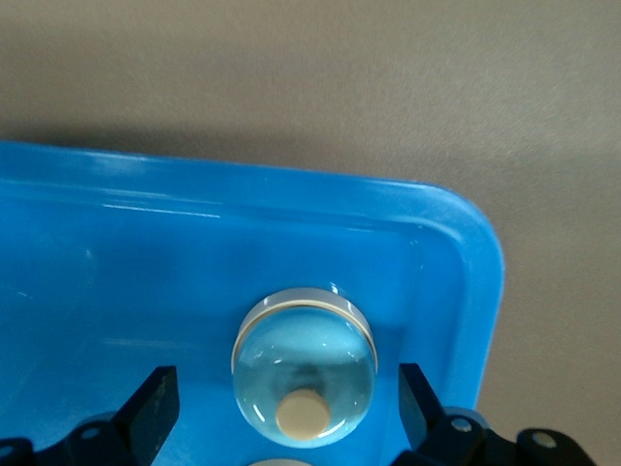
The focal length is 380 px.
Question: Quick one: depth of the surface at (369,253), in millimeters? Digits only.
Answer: 161

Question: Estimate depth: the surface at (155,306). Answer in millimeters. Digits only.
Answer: 168

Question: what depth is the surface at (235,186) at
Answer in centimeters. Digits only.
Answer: 12.7

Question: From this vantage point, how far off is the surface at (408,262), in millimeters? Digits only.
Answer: 160

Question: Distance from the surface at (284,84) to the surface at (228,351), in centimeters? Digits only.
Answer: 11.9

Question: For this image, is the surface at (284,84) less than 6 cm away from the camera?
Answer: no

